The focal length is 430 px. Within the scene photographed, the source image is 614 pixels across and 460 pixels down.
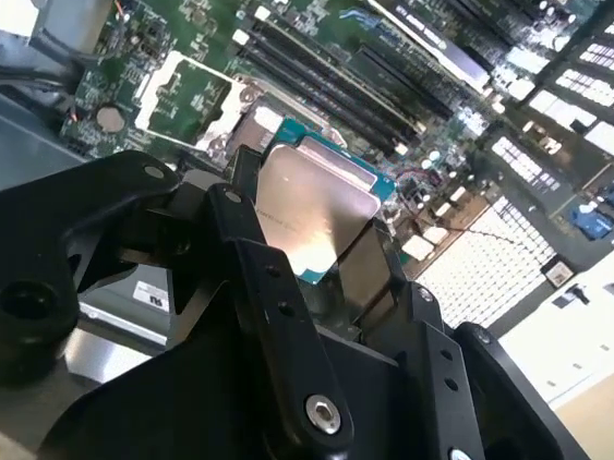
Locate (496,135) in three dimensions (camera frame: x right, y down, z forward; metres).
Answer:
(0.151, -0.075, 0.343)

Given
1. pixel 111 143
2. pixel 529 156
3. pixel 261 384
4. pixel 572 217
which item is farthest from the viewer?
pixel 111 143

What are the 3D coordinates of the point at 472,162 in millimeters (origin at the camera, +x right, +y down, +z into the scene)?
(138, -56, 361)

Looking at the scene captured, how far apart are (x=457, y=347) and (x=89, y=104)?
1.053 ft

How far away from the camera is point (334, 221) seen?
144mm

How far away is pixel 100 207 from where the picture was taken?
0.271 feet

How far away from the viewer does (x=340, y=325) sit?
1.250 ft

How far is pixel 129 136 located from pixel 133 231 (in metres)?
0.27

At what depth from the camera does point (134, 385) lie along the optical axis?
0.06 meters

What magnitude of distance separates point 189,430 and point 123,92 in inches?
12.25

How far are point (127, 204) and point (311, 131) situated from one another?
0.219 feet

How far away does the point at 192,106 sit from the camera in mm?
324

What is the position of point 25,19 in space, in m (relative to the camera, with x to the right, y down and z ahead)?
(-0.145, -0.109, 0.213)

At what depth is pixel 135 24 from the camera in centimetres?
29.0

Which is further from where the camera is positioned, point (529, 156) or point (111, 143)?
point (111, 143)

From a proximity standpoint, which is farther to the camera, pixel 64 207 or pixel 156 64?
pixel 156 64

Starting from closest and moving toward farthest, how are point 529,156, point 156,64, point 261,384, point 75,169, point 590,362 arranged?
point 261,384 < point 75,169 < point 156,64 < point 529,156 < point 590,362

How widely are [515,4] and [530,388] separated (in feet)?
0.91

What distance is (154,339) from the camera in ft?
0.81

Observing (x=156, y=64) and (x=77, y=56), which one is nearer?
(x=156, y=64)

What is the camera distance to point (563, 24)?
0.30m

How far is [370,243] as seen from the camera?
5.72 inches

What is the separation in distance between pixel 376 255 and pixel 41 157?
0.31 meters
